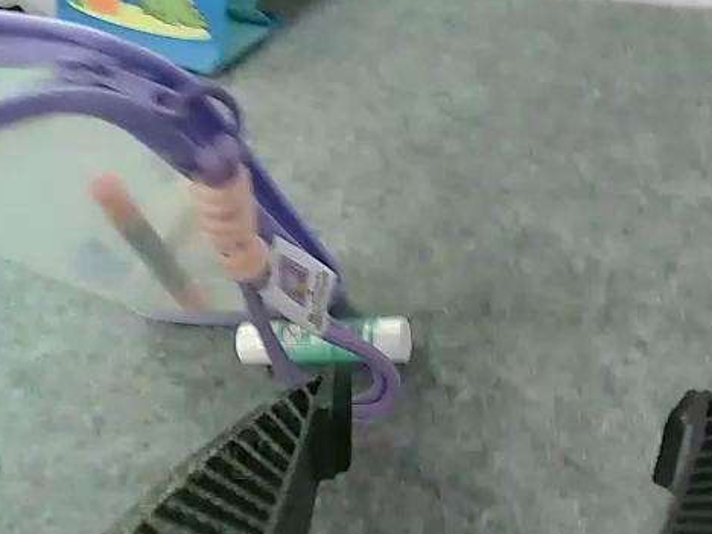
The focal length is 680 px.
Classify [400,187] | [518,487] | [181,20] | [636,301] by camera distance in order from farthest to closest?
[181,20], [400,187], [636,301], [518,487]

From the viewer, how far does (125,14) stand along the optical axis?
0.555m

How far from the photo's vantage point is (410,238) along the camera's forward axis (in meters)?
0.364

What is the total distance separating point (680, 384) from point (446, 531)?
11.1 cm

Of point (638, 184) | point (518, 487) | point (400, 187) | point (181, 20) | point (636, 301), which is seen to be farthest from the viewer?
point (181, 20)

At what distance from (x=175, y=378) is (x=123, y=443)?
0.122 ft

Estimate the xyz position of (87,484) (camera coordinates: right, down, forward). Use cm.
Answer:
(-12.1, 9.8, 32.4)

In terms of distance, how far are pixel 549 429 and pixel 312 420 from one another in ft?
0.617

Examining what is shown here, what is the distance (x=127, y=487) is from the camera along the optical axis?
1.039 feet

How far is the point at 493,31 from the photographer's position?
465 millimetres

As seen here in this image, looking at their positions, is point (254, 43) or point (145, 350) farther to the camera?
point (254, 43)

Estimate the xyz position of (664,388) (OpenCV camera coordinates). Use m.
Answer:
(0.126, 0.050, 0.273)

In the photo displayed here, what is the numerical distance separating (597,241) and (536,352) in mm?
70

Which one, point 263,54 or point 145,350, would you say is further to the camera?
point 263,54

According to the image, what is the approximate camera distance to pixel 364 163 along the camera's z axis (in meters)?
0.413

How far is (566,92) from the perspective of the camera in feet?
1.327

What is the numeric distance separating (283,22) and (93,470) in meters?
0.369

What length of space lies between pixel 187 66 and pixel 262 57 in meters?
0.056

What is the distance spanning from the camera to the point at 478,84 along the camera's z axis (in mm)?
433

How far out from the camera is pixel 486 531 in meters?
0.259

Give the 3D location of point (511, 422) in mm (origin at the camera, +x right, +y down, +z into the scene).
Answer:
(65, 65, 283)

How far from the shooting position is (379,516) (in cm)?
27.5

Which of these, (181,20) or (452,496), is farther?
(181,20)
